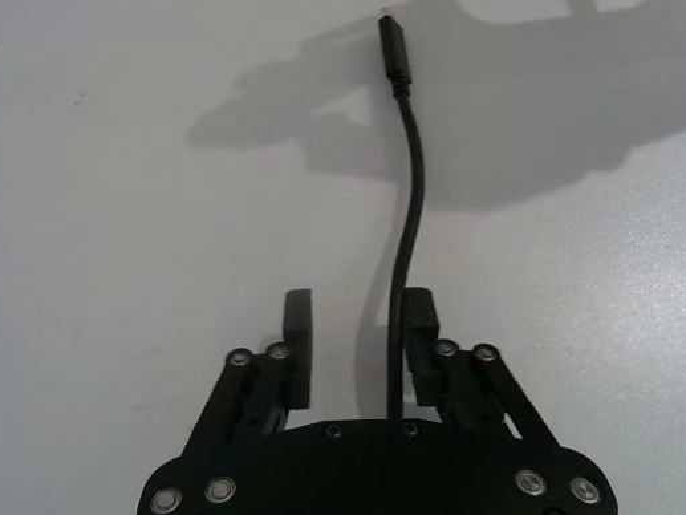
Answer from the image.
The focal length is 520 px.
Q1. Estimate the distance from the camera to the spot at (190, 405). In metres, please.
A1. around 0.19 metres

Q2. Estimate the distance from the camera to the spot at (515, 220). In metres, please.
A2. around 0.20 metres

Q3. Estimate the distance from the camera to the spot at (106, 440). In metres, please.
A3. around 0.18 metres

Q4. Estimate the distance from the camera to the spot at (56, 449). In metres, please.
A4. around 0.18 metres

